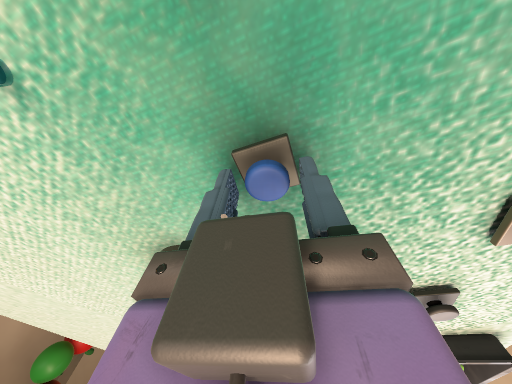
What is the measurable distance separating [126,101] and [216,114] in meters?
0.072

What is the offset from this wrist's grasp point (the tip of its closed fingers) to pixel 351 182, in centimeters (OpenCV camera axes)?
(8.5, 0.3, 2.5)

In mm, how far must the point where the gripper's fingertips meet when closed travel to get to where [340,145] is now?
70

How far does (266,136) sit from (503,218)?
0.274 m

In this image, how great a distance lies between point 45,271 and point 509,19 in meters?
0.627

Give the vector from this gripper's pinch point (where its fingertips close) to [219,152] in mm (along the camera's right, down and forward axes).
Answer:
(-43, -24, 13)

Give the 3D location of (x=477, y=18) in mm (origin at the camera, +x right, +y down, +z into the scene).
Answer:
(130, -102, 108)

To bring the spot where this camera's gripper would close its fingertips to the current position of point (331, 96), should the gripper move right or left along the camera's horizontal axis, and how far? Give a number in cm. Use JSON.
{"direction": "right", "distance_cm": 4.7}

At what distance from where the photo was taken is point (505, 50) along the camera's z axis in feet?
0.381

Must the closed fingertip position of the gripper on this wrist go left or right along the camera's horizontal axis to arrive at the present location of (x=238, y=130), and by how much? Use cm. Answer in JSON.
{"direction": "left", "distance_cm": 2.4}

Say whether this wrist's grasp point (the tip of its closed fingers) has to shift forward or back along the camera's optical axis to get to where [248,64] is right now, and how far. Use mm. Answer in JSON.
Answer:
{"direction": "back", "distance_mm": 30}

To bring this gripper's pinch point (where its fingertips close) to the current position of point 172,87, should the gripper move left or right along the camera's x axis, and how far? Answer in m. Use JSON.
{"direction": "left", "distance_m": 0.072}

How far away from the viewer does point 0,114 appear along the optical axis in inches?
6.27

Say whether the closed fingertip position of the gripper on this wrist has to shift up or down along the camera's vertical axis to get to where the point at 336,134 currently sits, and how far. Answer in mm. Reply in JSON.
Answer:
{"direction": "up", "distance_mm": 35}

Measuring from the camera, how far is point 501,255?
238 mm

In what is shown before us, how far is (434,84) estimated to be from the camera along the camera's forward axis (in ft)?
0.423

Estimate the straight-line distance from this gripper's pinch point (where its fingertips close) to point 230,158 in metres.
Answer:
0.041

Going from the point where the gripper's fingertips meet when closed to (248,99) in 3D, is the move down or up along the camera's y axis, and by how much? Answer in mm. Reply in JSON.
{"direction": "up", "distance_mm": 58}

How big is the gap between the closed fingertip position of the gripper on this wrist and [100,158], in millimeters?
165

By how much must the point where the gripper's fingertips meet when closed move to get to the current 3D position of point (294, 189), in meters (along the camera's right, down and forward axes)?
(0.031, 0.010, 0.034)
